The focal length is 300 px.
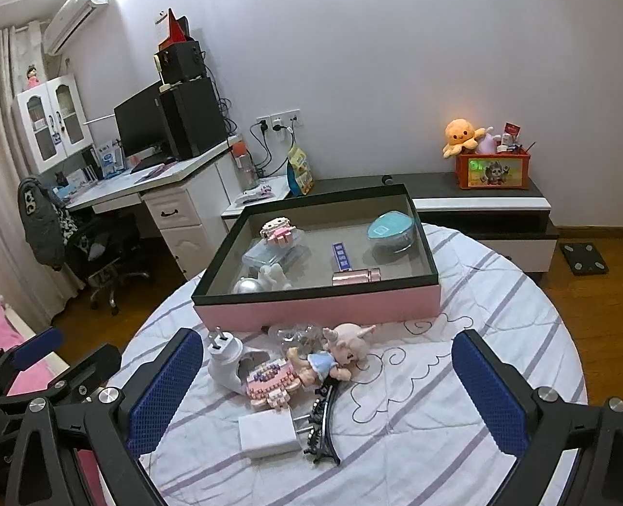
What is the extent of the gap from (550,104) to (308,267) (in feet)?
4.599

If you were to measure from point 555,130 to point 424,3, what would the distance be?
2.786ft

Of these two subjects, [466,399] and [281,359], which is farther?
[281,359]

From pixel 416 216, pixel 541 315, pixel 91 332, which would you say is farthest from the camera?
pixel 91 332

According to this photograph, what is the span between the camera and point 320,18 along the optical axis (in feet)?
3.415

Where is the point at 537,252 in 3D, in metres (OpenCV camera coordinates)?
(0.939, 0.002, 0.988)

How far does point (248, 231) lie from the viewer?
505mm

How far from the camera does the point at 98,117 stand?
1.707 meters

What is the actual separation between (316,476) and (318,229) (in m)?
0.375

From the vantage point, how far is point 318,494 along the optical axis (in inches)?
6.91

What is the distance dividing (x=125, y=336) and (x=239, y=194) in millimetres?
1058

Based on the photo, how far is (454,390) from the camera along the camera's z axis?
0.221 meters

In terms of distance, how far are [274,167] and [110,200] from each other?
0.935m

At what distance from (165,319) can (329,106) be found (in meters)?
1.235

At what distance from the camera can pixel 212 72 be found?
1323 mm

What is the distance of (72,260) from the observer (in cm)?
145.3

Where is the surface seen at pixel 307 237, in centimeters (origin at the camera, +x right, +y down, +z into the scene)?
(-0.6, -2.4, 48.1)

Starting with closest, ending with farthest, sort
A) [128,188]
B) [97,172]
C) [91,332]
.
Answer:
[128,188] < [91,332] < [97,172]

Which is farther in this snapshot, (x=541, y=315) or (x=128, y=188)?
(x=128, y=188)

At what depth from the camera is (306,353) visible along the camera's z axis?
0.296 meters

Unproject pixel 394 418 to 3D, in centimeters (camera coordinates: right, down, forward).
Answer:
(6.9, 14.1, 21.8)

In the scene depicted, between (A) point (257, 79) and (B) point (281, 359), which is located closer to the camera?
(B) point (281, 359)

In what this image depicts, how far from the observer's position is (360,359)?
26.5cm
